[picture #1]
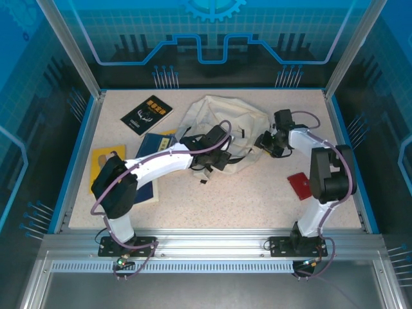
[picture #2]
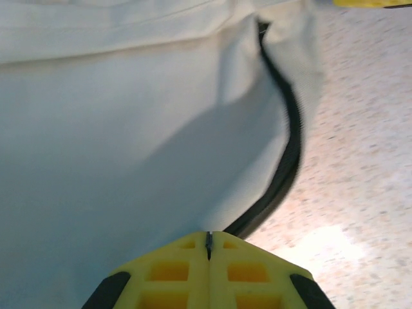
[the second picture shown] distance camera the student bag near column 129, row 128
The student bag near column 129, row 128 sits 18.3 centimetres from the camera.
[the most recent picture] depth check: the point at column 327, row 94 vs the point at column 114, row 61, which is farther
Of the point at column 327, row 94 and the point at column 114, row 61, the one sitting further away is the point at column 327, row 94.
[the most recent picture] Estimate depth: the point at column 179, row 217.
The range from the camera to the point at column 179, row 217 is 16.8 centimetres.
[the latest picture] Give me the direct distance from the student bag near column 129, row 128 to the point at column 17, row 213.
A straight line from the student bag near column 129, row 128 to the point at column 17, row 213 would be 9.0 centimetres long.
